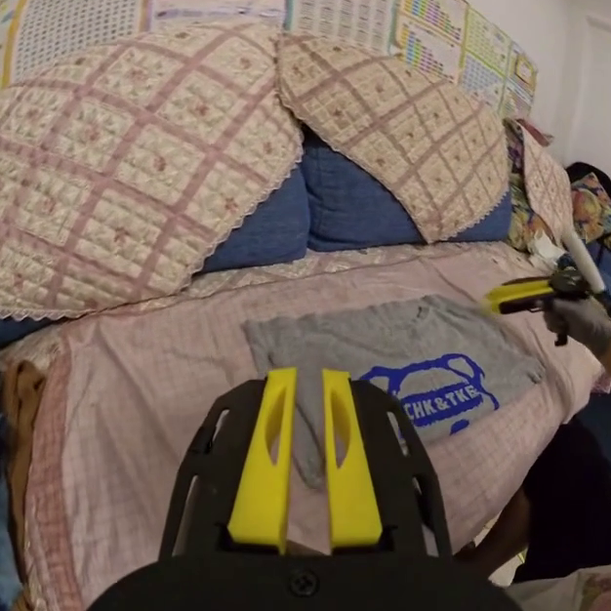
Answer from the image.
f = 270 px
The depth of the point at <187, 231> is 60.0 centimeters.
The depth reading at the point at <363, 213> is 84.8 centimeters.
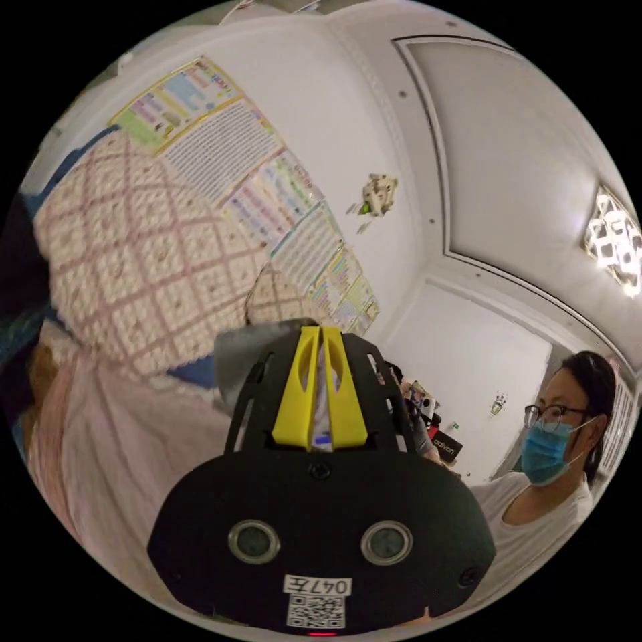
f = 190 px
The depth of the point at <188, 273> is 61.1 centimeters.
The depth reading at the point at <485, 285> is 285.7 centimeters.
